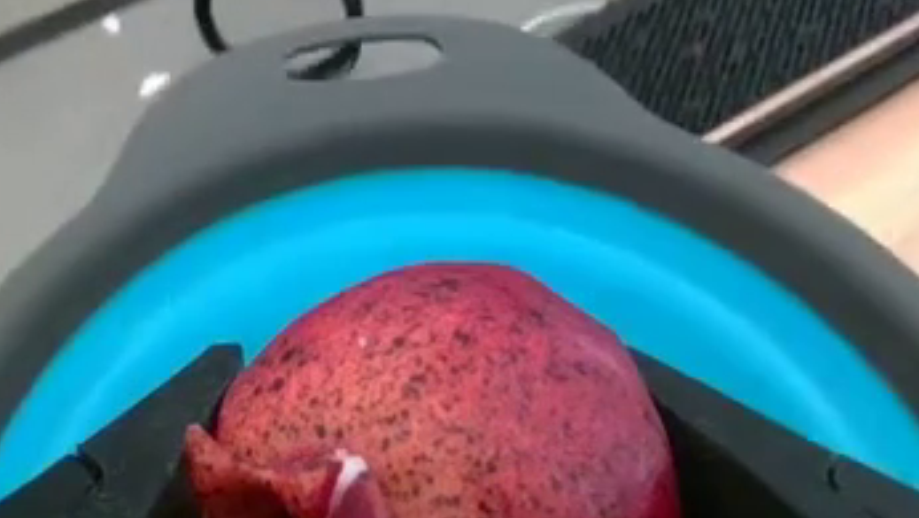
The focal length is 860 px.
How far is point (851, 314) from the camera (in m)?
0.156
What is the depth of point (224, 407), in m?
0.086
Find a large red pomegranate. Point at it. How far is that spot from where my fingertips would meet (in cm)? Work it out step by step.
Where the fingertips would meet: pixel (426, 376), depth ≈ 11.0 cm
Large red pomegranate: pixel (450, 471), depth ≈ 7.1 cm
Forward = object depth − fingertip depth = 7.1 − 11.0 = -3.9 cm
Right of the fingertips ≈ -0.2 cm
Down from the fingertips ≈ 0.1 cm
Distance = √(forward² + right² + down²) = √((-3.9)² + (-0.2)² + 0.1²) = 3.9 cm
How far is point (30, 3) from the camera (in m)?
1.656
